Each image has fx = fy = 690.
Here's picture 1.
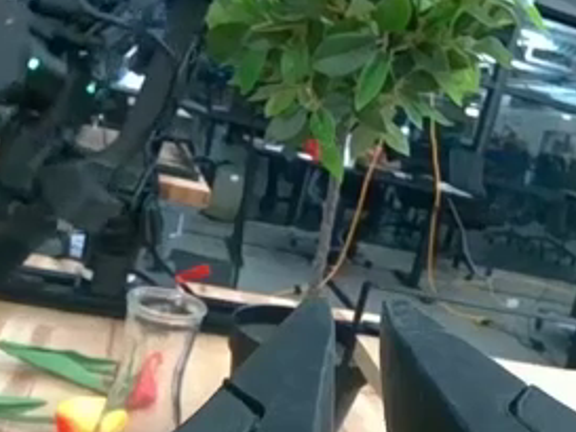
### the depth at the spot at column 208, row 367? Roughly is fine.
68 centimetres

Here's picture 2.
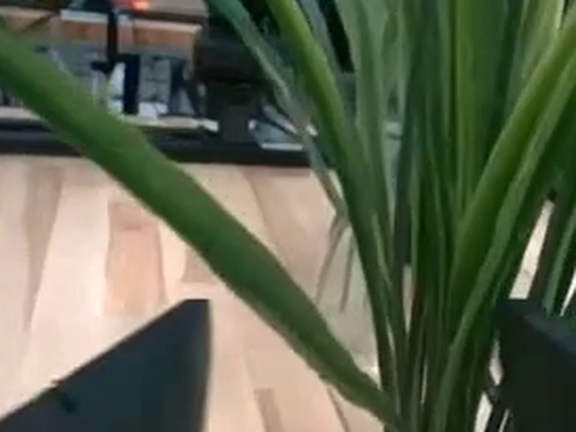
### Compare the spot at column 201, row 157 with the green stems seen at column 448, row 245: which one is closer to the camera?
the green stems seen at column 448, row 245

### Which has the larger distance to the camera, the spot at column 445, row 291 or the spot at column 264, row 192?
the spot at column 264, row 192

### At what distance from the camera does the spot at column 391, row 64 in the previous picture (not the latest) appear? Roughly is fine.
44 centimetres

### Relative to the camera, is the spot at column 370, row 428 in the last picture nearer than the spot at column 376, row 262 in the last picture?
no

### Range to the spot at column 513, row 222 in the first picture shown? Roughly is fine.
502 centimetres

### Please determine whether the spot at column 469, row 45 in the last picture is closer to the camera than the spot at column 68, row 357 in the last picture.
yes

